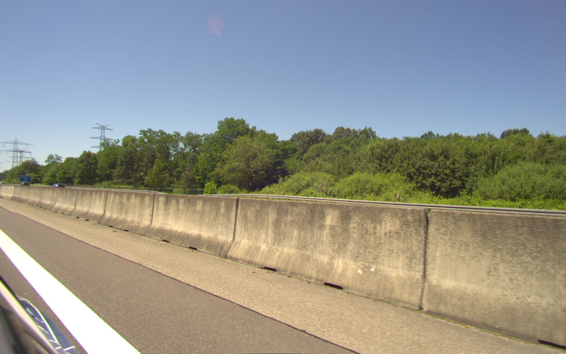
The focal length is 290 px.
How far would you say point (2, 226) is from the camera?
9.65m

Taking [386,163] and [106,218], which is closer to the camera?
[106,218]

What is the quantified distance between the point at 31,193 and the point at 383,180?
31.0 m

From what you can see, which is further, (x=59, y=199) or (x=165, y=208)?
(x=59, y=199)

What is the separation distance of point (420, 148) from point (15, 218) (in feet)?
129

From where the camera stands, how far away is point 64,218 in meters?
11.8

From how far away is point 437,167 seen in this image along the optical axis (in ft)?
118

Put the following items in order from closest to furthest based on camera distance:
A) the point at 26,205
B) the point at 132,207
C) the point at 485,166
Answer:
1. the point at 132,207
2. the point at 26,205
3. the point at 485,166

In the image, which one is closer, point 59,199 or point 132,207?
point 132,207

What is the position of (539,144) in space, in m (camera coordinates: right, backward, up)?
(47.05, -52.97, 5.53)

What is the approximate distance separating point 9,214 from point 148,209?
9482mm

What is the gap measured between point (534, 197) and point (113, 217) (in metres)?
23.6

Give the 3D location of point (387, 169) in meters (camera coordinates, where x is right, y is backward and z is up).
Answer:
(16.48, -44.65, 0.97)

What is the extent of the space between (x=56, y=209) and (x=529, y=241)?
17.6 m

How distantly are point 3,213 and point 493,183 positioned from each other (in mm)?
35898

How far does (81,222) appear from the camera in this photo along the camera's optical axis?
10.6 meters

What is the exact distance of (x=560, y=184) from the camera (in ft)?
71.6

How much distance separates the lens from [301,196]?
34.5m

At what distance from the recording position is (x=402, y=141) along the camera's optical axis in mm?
41415

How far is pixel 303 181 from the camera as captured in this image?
3504 centimetres

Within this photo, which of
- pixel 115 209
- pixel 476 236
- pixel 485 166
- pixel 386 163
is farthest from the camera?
pixel 386 163

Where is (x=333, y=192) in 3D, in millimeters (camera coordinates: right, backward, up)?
(5990, -32092, -1753)

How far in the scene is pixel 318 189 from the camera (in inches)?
1313
